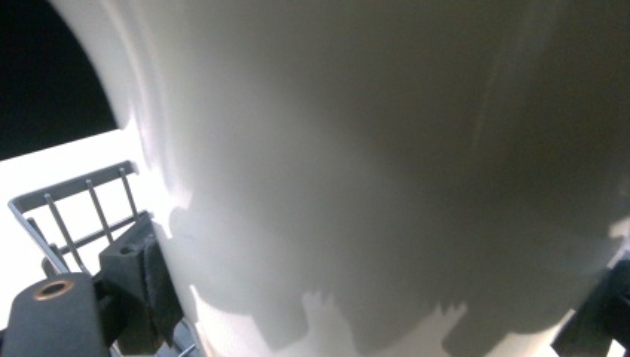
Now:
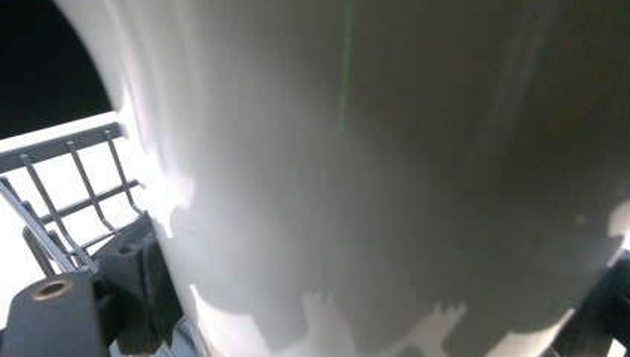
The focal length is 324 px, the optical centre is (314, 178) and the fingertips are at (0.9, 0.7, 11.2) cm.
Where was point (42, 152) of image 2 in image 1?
[63, 191]
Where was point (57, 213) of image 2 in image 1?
[73, 244]
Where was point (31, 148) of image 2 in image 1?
[54, 188]
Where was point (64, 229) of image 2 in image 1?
[79, 258]
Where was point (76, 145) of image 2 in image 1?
[93, 182]
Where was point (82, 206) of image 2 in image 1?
[96, 236]
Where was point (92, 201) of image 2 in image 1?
[105, 231]
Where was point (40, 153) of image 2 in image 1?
[62, 192]
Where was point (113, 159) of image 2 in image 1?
[126, 194]
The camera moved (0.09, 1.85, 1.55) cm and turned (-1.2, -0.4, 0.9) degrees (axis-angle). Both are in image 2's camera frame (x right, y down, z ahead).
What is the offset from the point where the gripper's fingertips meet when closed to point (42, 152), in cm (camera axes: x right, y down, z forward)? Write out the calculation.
Match in image 1: (63, 191)
Lens distortion: small
Corrected for the turn = (63, 191) rotated by (1.2, 0.4, -0.9) degrees = (67, 188)
Parallax in y = 188 - 152 = 36 px
Pixels from centre = 188 - 178 = 10 px
Depth = (focal length · move down - pixels from centre · move ahead) / parallax = (324 · 1.85 - 10 · 1.55) / 36 = (599.4 - 15.5) / 36 = 583.9 / 36 = 16.2 cm
Right of the camera ≈ -13.8 cm
Down from the camera ≈ -1.3 cm
Offset = (right, down, depth) - fingertips = (-13.8, -1.3, 16.2) - (0.9, 0.7, 11.2) = (-14.7, -2.0, 5.0) cm
Between the fingers? no
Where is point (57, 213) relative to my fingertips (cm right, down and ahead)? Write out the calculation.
Match in image 1: (73, 244)
Lens distortion: small
Corrected for the turn = (73, 244) rotated by (1.2, 0.4, -0.9) degrees = (78, 240)
Parallax in y = 240 - 213 = 27 px
Pixels from centre = 240 - 178 = 62 px
Depth = (focal length · move down - pixels from centre · move ahead) / parallax = (324 · 1.85 - 62 · 1.55) / 27 = (599.4 - 96.1) / 27 = 503.3 / 27 = 18.6 cm
Right of the camera = (x - centre x) · depth / focal length = (57 - 314) · 18.6 / 324 = -14.8 cm
Down from the camera = (y - centre y) · depth / focal length = (213 - 178) · 18.6 / 324 = 2.0 cm
Offset = (right, down, depth) - fingertips = (-14.8, 2.0, 18.6) - (0.9, 0.7, 11.2) = (-15.7, 1.3, 7.4) cm
Between the fingers? no
